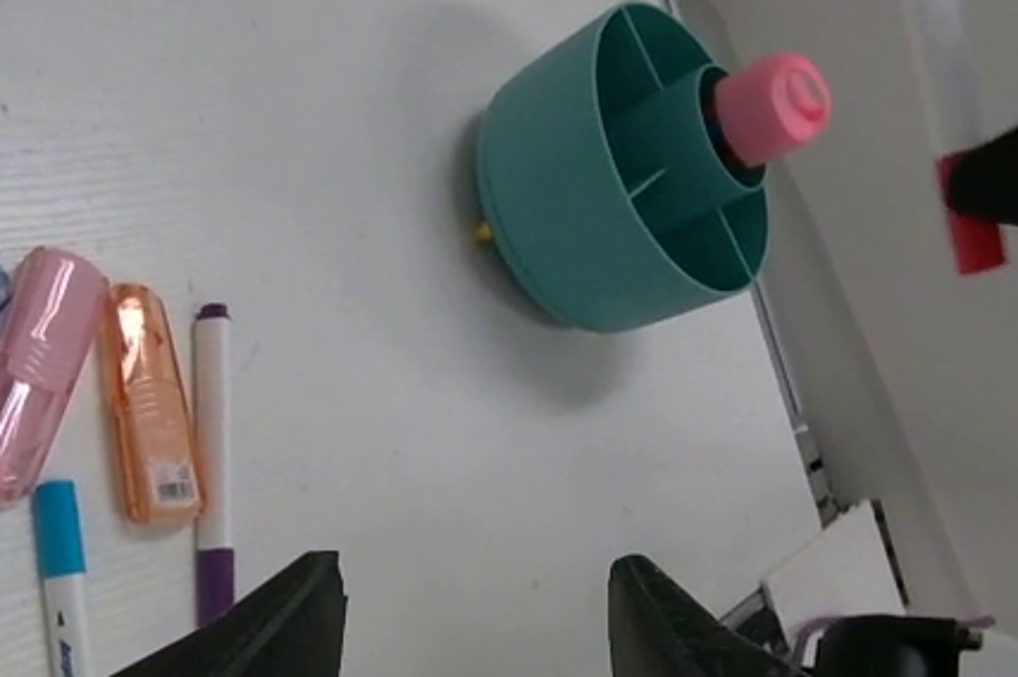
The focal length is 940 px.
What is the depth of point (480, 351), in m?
0.46
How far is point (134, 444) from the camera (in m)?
0.31
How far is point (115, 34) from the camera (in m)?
0.35
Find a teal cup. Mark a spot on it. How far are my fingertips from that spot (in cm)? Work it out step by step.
Where the fingertips would meet: pixel (472, 571), depth ~ 14.9 cm
Teal cup: pixel (611, 170), depth ~ 40.2 cm
Forward = object depth - fingertip depth = 40.2 - 14.9 = 25.3 cm
Right of the fingertips ~ 5.0 cm
Down from the fingertips ~ -14.5 cm
Distance = sqrt(forward**2 + right**2 + down**2) = sqrt(25.3**2 + 5.0**2 + (-14.5)**2) = 29.6 cm
